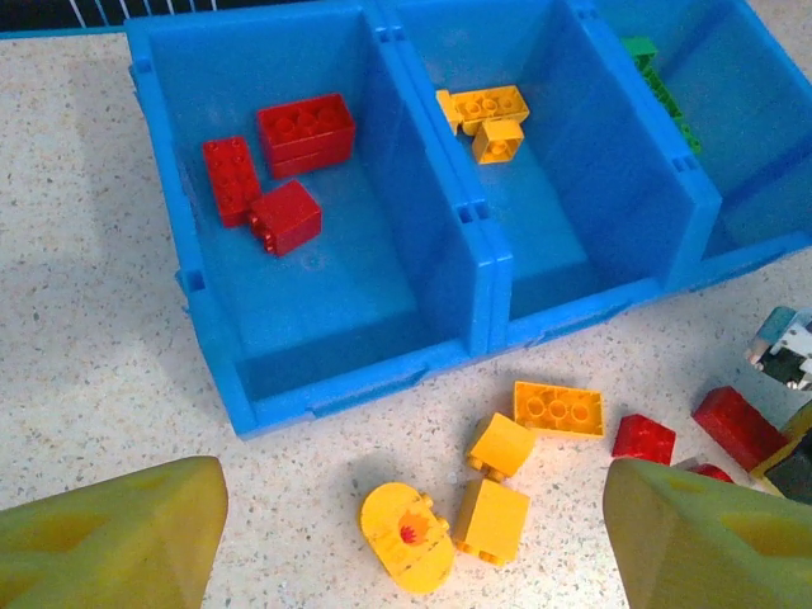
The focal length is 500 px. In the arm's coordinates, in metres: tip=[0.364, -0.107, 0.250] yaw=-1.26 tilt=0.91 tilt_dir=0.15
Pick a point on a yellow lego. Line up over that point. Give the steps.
Yellow lego: pixel (410, 539)
Going straight down, the gripper lands at: (338, 512)
Gap right in the picture: about 0.039 m
Gap up in the picture: about -0.015 m
Picture right, in the arm's axes = (cos(yaw), sin(yaw)) = (cos(-1.26), sin(-1.26)) = (0.306, -0.952)
Picture up, in the arm's axes = (-sin(yaw), cos(yaw)) = (0.952, 0.306)
Move = gap right * picture right + gap up * picture up = 0.039 * (0.306, -0.952) + (-0.015) * (0.952, 0.306) = (-0.002, -0.042) m
Goal = tip + move = (0.364, -0.107) + (-0.002, -0.042) = (0.362, -0.149) m
Distance to move = sqrt((-0.002)^2 + (-0.042)^2) = 0.042 m
Lined up before the move (within 0.02 m)? 0.042 >= 0.02, so no
